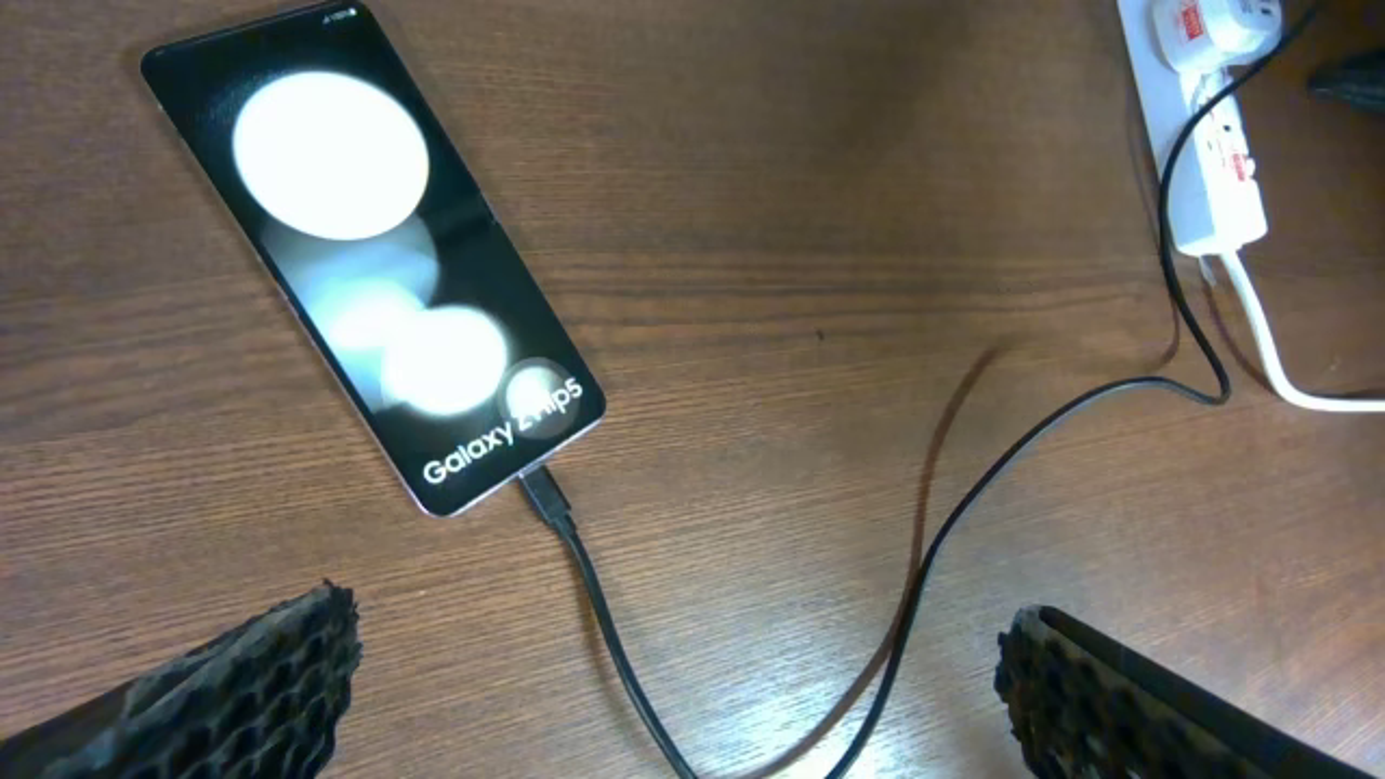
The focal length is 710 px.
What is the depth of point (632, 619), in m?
0.249
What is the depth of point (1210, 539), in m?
0.395
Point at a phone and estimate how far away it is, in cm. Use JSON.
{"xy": [291, 98], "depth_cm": 22.0}
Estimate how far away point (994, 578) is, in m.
0.322
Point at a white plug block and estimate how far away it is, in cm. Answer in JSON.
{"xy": [1219, 223], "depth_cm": 40.3}
